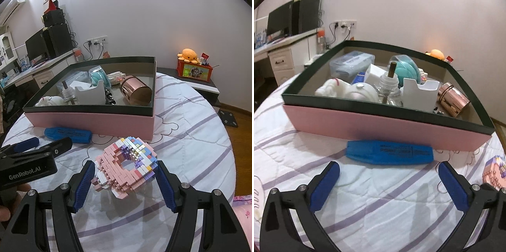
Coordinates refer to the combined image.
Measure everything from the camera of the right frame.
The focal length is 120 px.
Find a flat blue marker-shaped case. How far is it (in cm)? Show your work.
Pixel: (389, 153)
Opposite edges: (388, 165), (390, 142)
Apparent size = √((390 − 388)² + (165 − 142)²) = 23 px
True size ≈ 2.5 cm
Distance from the camera = focal length × true size ÷ apparent size = 120 × 2.5 ÷ 23 = 13.0 cm
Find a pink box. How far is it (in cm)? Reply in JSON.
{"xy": [382, 124], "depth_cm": 11.0}
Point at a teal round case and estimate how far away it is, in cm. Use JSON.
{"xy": [405, 68], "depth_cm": 18.7}
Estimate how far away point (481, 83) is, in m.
1.191
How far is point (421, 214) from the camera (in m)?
0.097
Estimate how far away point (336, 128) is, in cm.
11.7
